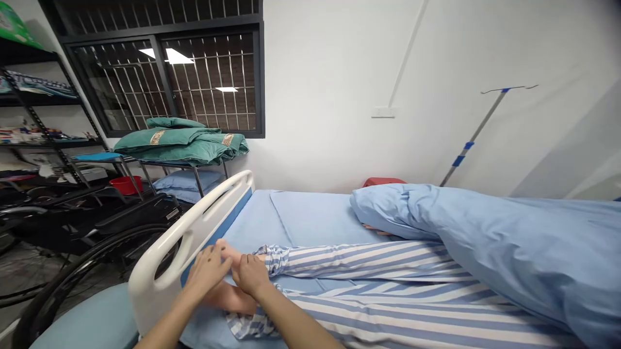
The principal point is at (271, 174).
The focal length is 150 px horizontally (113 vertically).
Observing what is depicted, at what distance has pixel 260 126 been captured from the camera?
135.0 centimetres

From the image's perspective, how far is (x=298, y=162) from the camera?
4.190 feet

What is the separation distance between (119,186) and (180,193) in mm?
747

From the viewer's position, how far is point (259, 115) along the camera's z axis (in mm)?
1308

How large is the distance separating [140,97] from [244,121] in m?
1.14

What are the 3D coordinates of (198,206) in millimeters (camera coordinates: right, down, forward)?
(-244, 144, 503)

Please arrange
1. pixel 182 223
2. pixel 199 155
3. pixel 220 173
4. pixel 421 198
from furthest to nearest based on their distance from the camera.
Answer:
1. pixel 220 173
2. pixel 199 155
3. pixel 421 198
4. pixel 182 223

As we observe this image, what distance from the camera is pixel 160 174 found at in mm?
1841

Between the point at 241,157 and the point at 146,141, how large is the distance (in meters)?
0.78

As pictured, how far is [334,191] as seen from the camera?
1.28 metres

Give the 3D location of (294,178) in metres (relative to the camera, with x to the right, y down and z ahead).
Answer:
(0.195, 0.049, 1.283)

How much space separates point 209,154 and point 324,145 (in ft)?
2.89

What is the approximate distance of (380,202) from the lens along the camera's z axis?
655 mm

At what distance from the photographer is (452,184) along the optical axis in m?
1.46

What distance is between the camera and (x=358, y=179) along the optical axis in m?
1.31

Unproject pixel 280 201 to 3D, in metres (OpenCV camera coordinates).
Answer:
(0.055, 0.240, 1.002)

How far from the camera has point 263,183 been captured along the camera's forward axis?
142.6cm

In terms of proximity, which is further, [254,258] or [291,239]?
[291,239]

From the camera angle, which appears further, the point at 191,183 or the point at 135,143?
the point at 191,183

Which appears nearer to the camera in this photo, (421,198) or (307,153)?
(421,198)

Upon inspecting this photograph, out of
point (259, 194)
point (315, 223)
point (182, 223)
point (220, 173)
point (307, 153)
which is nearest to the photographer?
point (182, 223)

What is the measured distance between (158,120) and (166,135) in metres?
0.14

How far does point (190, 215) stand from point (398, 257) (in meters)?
0.70
